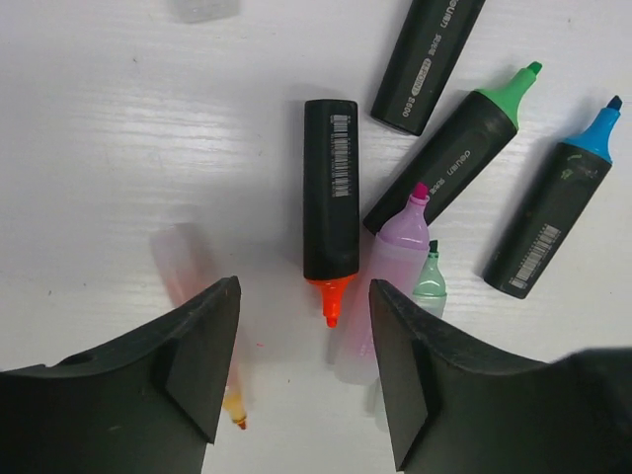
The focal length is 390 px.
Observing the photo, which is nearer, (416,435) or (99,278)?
(416,435)

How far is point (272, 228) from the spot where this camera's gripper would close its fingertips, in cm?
3.7

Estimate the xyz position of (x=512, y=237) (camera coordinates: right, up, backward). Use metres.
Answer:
(0.092, 0.002, -0.182)

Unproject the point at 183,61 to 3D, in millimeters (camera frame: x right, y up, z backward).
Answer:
(-54, 72, -152)

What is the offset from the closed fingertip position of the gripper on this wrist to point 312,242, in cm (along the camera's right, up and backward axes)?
(0.3, 1.6, -1.5)

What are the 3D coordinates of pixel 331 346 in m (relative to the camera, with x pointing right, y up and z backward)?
(0.006, -0.052, -0.195)

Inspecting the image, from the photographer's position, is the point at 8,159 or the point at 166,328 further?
the point at 8,159

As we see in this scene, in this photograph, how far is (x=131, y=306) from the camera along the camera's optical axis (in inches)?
6.97

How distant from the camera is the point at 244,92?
15.8cm

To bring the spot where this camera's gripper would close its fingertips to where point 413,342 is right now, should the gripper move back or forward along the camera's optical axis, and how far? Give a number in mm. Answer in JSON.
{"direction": "back", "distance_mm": 66}

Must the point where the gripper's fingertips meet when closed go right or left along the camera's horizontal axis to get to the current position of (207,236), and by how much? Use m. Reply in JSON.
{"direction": "left", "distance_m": 0.044}

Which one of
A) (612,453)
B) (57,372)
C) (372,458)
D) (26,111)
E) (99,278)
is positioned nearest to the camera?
(612,453)

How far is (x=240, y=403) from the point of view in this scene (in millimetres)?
198

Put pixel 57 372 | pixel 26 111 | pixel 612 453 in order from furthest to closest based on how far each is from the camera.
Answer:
pixel 26 111
pixel 57 372
pixel 612 453

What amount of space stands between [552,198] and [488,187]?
2.8cm

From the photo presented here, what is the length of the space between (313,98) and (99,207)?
10.2 cm

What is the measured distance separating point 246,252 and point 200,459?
92 millimetres

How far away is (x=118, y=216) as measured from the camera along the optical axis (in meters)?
0.165

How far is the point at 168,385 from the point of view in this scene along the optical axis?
0.262ft

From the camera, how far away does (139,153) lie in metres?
0.159

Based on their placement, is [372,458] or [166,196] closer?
[166,196]

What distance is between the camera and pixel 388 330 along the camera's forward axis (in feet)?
0.355

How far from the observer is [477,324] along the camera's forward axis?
7.95 inches

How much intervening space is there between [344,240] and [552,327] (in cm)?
13.3

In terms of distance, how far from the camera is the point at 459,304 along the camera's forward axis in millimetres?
197

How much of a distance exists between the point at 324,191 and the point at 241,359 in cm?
9.5

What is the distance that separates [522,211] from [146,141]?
0.171 metres
